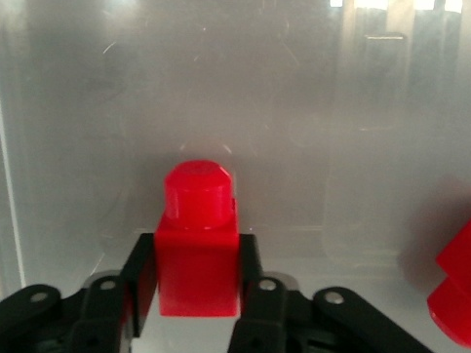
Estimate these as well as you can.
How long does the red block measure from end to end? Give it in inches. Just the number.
2.3
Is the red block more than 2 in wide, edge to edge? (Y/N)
N.
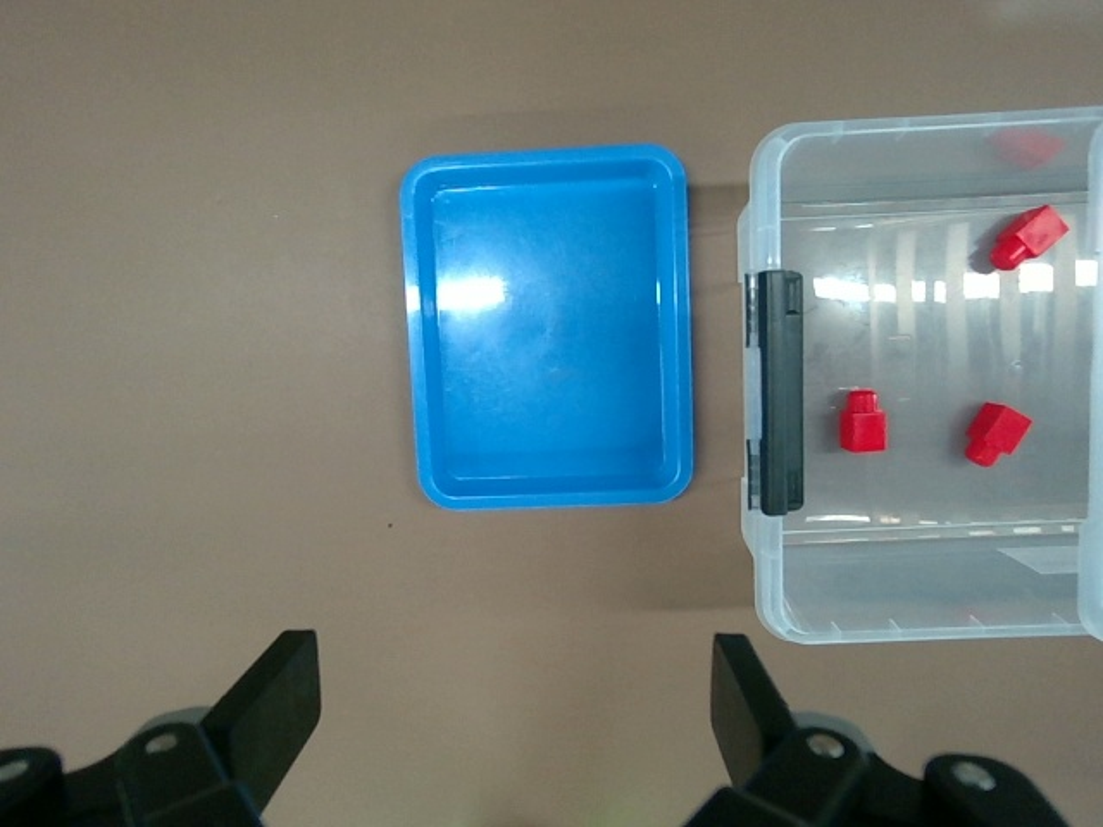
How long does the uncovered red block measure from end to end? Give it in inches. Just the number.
2.4
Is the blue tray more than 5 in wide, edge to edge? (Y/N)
Y.
